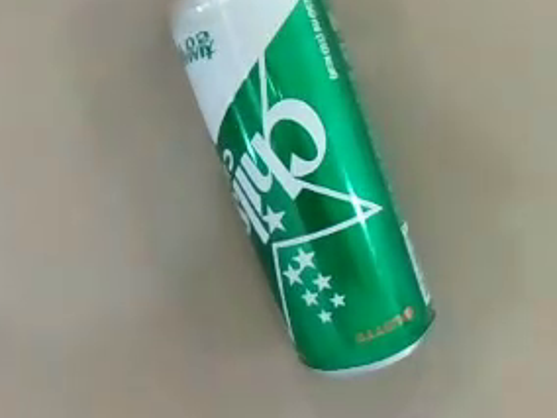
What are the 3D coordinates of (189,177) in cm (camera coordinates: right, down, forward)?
(-3.2, -1.2, 25.4)

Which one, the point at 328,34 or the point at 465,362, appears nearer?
the point at 328,34

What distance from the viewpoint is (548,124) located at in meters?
0.27

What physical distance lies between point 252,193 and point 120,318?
3.01 inches

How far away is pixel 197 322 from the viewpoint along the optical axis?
0.26m

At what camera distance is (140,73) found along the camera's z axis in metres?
0.25

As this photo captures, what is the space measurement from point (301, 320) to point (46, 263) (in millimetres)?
97

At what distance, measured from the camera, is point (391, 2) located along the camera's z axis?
25.4cm

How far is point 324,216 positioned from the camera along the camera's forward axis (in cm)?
21.9

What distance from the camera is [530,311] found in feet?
0.93

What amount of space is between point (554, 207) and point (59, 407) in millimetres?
214

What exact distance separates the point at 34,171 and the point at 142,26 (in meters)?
0.06

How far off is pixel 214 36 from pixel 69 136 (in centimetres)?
7.0

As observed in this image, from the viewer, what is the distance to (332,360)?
0.23 meters

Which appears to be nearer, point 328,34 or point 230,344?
point 328,34

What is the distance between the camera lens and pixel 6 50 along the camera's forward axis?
238 millimetres

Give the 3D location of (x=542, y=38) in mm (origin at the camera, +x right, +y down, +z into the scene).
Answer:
(103, -69, 264)

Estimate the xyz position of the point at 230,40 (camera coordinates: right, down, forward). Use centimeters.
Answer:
(-1.5, -5.1, 21.0)

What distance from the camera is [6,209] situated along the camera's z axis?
0.809 ft
